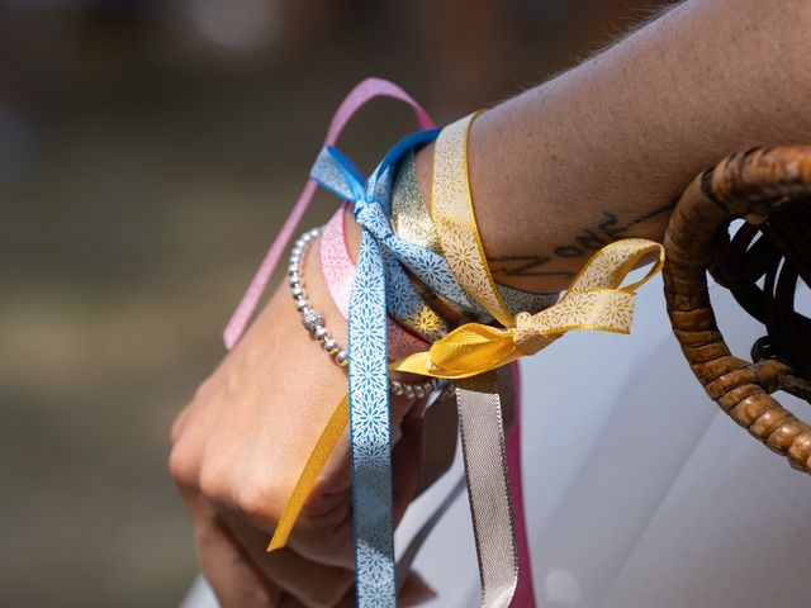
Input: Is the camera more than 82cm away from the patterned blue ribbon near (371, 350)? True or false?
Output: False.
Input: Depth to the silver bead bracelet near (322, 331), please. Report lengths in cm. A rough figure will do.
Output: 47
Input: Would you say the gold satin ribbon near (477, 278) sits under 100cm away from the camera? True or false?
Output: True.
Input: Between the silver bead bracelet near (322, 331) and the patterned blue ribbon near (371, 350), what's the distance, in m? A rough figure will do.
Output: 0.03
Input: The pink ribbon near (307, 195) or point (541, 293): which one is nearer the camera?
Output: point (541, 293)
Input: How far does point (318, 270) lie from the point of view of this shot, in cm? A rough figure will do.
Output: 49
